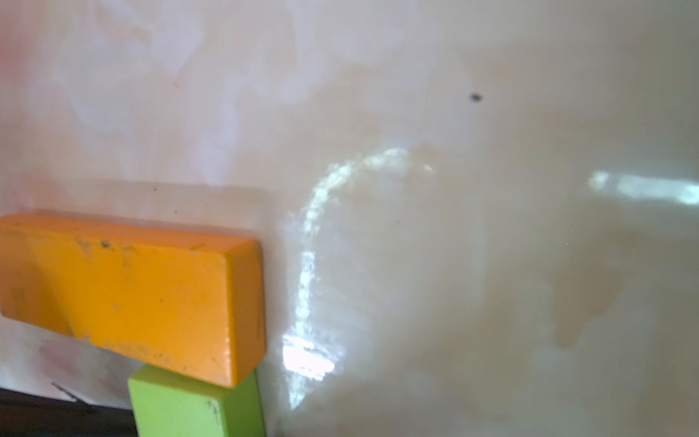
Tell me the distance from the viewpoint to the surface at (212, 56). Looks like 3 inches.
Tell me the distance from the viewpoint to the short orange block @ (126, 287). Looks like 3 inches.
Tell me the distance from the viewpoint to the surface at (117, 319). Looks like 3 inches.
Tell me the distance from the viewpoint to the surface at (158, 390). Looks like 3 inches.
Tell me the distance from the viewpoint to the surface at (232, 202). Looks like 3 inches.
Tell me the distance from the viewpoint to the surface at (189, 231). Looks like 3 inches.
